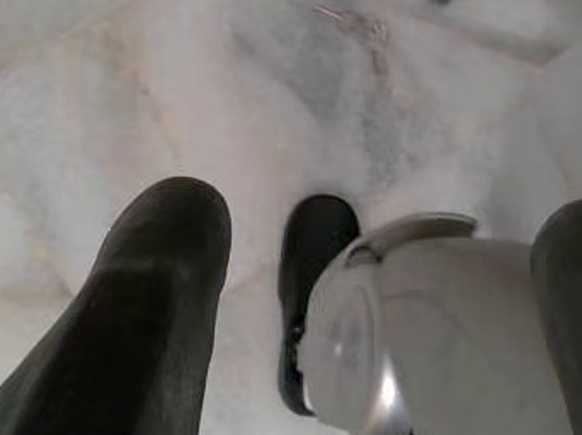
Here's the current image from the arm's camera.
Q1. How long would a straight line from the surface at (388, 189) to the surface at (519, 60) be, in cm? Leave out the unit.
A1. 17.0

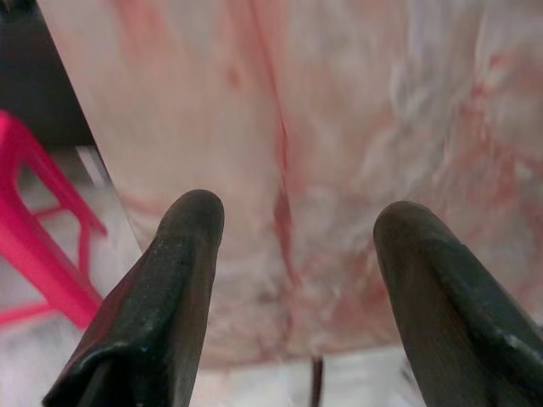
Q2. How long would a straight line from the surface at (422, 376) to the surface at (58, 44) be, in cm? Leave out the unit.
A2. 23.2

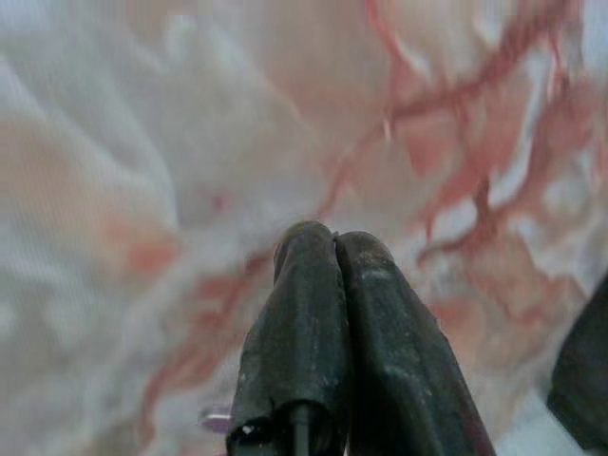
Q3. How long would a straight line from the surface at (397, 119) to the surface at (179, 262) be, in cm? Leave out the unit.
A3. 9.8

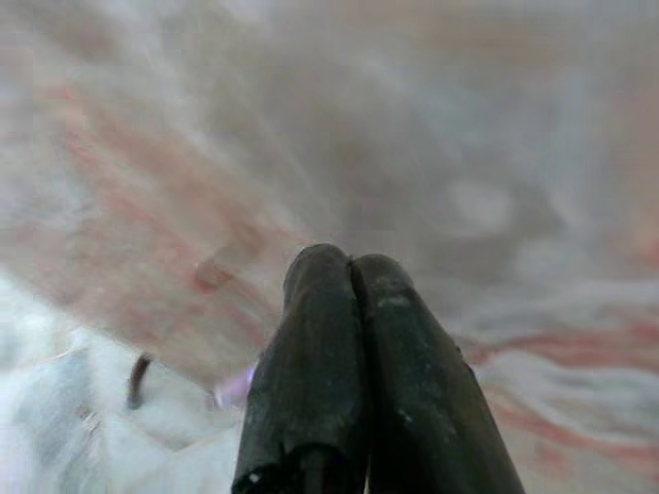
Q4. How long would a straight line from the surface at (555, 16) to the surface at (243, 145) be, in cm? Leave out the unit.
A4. 11.4

